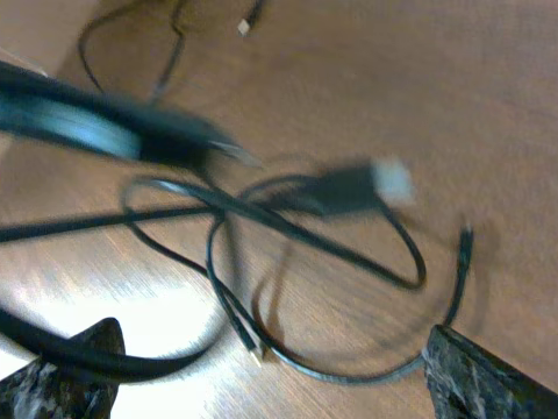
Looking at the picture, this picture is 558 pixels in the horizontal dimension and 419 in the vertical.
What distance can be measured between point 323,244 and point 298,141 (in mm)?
104

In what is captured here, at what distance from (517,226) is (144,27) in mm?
541

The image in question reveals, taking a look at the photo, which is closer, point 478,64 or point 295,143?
point 478,64

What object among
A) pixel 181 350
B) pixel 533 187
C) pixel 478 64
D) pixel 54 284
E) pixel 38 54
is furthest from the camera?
pixel 38 54

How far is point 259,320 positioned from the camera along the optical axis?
0.317 m

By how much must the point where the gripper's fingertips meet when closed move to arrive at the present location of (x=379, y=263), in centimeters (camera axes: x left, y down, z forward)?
(-7.6, 0.6, 18.9)

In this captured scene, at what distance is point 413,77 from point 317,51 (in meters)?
0.105

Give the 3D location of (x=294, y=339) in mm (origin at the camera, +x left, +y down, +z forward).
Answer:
(-12, 102, 297)

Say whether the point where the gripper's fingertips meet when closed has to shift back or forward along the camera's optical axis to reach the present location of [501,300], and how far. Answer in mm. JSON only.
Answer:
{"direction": "forward", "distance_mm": 144}

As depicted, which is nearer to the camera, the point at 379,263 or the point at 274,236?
the point at 379,263

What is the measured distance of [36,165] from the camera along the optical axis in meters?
0.580

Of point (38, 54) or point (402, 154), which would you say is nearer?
point (402, 154)

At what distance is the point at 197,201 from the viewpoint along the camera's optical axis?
393mm

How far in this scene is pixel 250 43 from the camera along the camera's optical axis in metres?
0.425

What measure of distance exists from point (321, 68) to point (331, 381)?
0.278 m

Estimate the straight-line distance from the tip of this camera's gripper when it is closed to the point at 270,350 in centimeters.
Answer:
22.5

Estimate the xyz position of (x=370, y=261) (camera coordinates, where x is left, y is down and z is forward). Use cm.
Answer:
(-6.9, 3.9, 28.7)

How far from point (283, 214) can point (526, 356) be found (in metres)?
0.200

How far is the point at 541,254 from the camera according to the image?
236 mm

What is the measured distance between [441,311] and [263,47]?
32.1cm

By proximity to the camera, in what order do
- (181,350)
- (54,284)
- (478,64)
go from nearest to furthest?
(478,64)
(181,350)
(54,284)

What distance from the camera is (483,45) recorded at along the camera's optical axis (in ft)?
0.965

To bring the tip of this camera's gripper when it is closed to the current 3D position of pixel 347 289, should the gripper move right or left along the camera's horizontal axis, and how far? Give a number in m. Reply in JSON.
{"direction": "right", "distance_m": 0.053}

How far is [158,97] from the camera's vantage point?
47.9 centimetres

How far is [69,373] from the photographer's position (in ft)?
0.226

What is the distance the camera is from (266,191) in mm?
353

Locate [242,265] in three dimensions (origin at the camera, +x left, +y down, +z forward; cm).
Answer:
(3.3, 5.1, 34.2)
